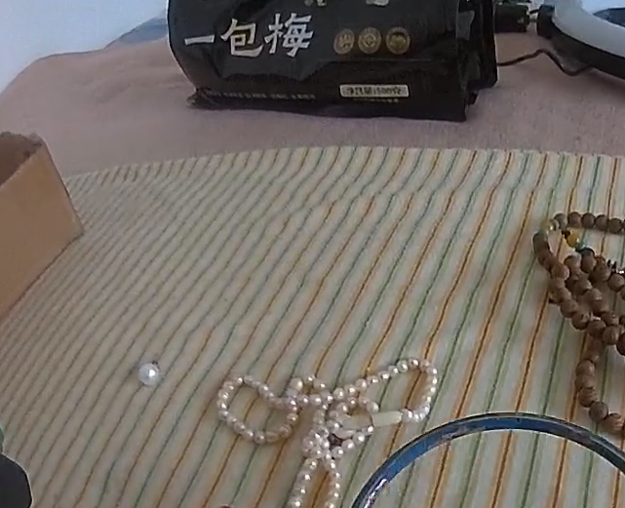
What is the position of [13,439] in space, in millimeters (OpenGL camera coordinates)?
(-142, -72, -241)

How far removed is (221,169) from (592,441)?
29.0 cm

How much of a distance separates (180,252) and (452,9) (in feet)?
0.647

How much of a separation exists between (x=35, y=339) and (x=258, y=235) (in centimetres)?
12.9

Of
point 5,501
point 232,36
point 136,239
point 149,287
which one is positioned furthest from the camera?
point 232,36

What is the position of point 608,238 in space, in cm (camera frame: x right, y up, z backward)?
(12.7, 1.0, -23.8)

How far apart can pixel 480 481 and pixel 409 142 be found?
22.3cm

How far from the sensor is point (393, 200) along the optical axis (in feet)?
0.961

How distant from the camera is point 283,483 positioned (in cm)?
18.9

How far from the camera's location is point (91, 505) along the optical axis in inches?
8.00

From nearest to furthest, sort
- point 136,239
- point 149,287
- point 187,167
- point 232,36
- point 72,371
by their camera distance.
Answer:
point 72,371
point 149,287
point 136,239
point 187,167
point 232,36

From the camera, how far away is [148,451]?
21.5 centimetres

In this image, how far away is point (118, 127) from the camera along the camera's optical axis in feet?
1.591

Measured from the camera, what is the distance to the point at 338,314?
0.241m

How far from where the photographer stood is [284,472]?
7.58 inches

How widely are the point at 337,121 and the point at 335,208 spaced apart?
0.107m

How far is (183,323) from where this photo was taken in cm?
26.5

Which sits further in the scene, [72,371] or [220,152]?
[220,152]

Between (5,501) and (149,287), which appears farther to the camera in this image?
(149,287)

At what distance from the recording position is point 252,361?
23.6 centimetres

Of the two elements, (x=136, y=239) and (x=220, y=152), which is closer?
(x=136, y=239)

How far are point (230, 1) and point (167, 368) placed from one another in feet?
0.913

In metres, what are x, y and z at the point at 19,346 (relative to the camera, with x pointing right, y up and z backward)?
(-0.159, -0.038, -0.290)
